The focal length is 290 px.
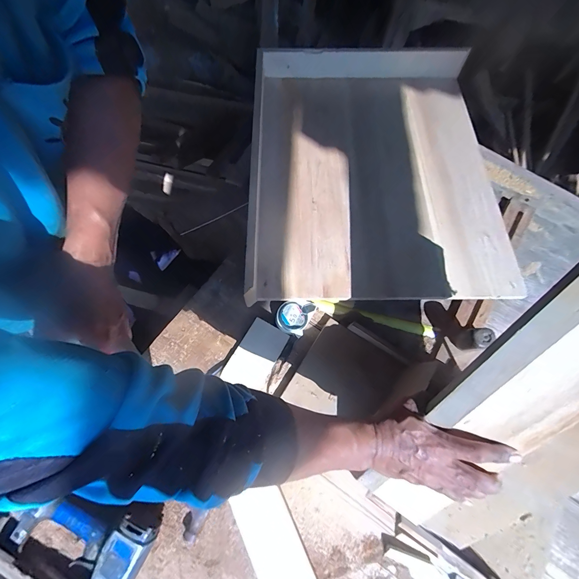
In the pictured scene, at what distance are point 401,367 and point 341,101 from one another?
601 mm

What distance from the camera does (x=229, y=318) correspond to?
549mm

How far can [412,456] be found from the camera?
33.5cm

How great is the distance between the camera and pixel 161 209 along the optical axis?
4.085ft

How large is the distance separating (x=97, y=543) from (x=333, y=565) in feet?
1.103

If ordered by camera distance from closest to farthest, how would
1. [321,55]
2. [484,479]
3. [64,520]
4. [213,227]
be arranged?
[484,479], [64,520], [321,55], [213,227]

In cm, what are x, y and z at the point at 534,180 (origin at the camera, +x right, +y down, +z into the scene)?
(56.1, -25.0, 66.8)

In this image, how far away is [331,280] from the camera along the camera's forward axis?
533 mm

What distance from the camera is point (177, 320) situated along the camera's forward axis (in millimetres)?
544

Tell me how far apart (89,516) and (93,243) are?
392mm

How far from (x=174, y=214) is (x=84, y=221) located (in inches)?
40.91

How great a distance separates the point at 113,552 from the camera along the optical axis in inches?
15.07

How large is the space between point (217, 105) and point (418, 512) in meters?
1.773

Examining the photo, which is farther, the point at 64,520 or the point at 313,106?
the point at 313,106

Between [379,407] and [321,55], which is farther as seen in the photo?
[321,55]

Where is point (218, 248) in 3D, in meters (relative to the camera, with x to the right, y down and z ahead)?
(-0.314, -0.183, 1.295)

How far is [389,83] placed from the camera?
0.678m

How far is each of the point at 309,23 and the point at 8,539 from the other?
68.32 inches

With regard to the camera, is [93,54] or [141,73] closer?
[93,54]

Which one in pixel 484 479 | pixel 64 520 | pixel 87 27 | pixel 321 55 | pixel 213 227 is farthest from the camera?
pixel 213 227

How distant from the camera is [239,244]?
126.8 cm

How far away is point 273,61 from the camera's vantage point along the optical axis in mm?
664

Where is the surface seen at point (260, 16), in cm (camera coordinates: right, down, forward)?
(-12.6, -116.8, 124.6)
